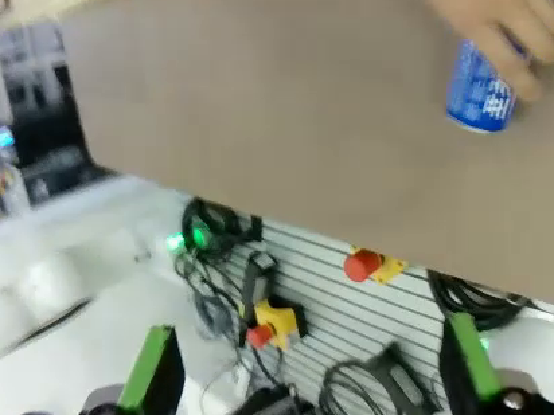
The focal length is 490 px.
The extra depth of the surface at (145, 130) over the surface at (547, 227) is 43.7 cm.
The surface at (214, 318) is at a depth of 105.9 cm.
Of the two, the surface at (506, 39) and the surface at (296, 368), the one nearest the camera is the surface at (506, 39).
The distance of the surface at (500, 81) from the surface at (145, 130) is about 60.3 cm.
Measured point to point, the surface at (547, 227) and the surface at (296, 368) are 66.4 cm apart.
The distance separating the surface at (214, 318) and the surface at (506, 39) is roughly 90.9 cm.
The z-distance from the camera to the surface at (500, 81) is 29.8 cm.
